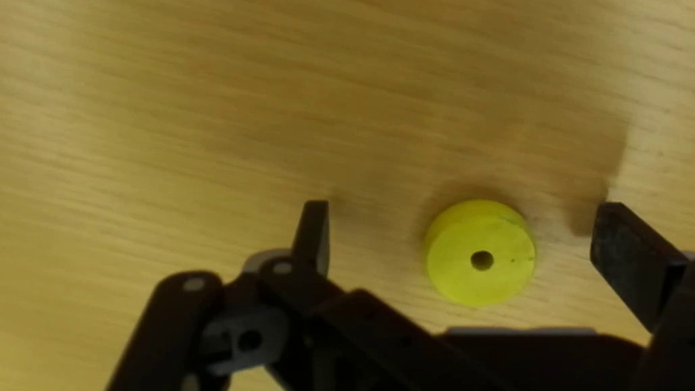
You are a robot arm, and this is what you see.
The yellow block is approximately 3.5 cm in width.
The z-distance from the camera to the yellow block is 16.0 cm.
